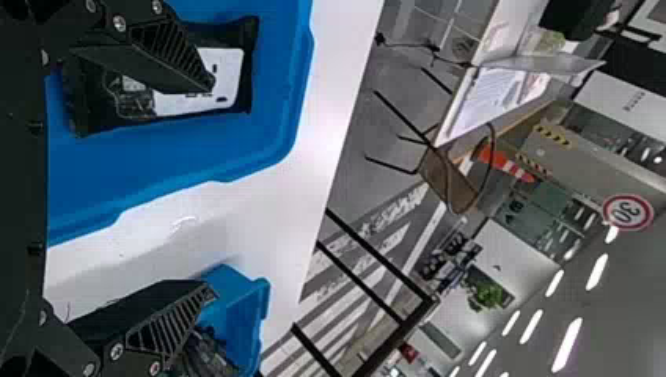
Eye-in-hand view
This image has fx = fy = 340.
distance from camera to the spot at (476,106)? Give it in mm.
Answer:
1109 millimetres
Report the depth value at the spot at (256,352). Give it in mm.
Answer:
620 millimetres
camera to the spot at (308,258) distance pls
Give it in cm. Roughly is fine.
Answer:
73 centimetres
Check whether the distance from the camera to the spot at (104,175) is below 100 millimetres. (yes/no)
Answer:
No
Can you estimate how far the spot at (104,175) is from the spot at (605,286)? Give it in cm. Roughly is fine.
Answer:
748 centimetres
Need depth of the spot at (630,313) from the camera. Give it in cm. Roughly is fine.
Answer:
445 centimetres
